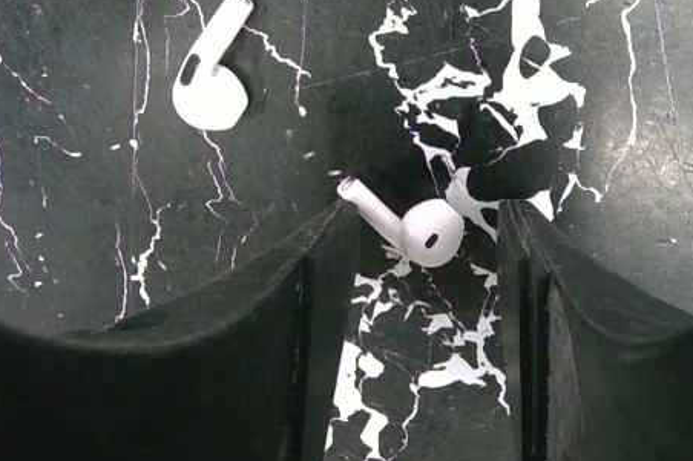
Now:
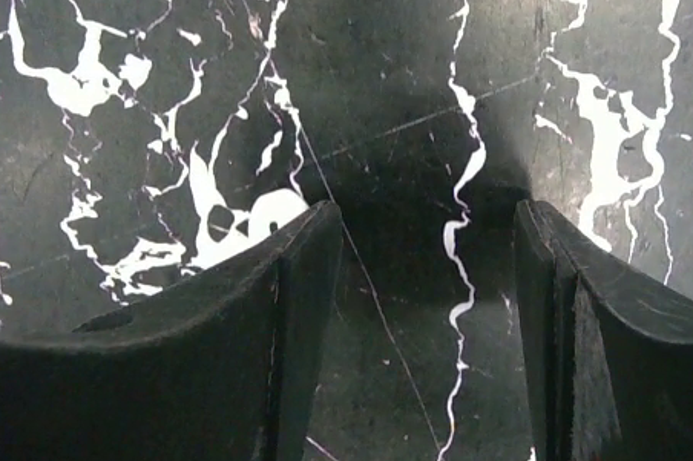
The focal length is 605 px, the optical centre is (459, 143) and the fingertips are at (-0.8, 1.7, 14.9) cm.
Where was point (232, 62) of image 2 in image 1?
out of view
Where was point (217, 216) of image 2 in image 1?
[532, 48]
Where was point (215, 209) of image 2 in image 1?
[532, 40]
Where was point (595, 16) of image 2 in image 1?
out of view
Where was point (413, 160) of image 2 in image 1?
out of view
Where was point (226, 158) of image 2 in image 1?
out of view
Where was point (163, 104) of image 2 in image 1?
out of view
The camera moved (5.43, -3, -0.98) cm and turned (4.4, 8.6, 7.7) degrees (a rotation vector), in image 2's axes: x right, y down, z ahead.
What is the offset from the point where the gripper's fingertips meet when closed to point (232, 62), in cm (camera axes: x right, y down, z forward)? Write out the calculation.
In image 1: out of view, so can't triangulate
Depth ~ 14.2 cm
Right of the camera = (x - centre x) * depth / focal length = (232 - 459) * 14.2 / 605 = -5.3 cm
Down from the camera = (y - centre y) * depth / focal length = (62 - 143) * 14.2 / 605 = -1.9 cm
From the fingertips = (right, down, depth) - fingertips = (-5.3, -1.9, 14.2) - (-0.8, 1.7, 14.9) = (-4.5, -3.6, -0.7) cm
Would closing now pinch that exact spot? no
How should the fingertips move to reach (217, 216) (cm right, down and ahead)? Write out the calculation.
In image 1: (532, 48)
Lens distortion: small
With the camera's turn undone = (532, 48) rotated by (-4.4, -8.6, -7.7) degrees = (431, 93)
Disparity in x = 431 - 217 = 214 px
Pixels from centre = 431 - 459 = -28 px
Depth = (focal length * move right - pixels from centre * move ahead) / disparity = (605 * 5.43 - (-28) * (-0.98)) / 214 = (3285.15 - 27.44) / 214 = 3257.71 / 214 = 15.2 cm
Right of the camera = (x - centre x) * depth / focal length = (217 - 459) * 15.2 / 605 = -6.1 cm
Down from the camera = (y - centre y) * depth / focal length = (216 - 143) * 15.2 / 605 = 1.8 cm
From the fingertips = (right, down, depth) - fingertips = (-6.1, 1.8, 15.2) - (-0.8, 1.7, 14.9) = (-5.3, 0.1, 0.3) cm
Would closing now pinch that exact spot? no
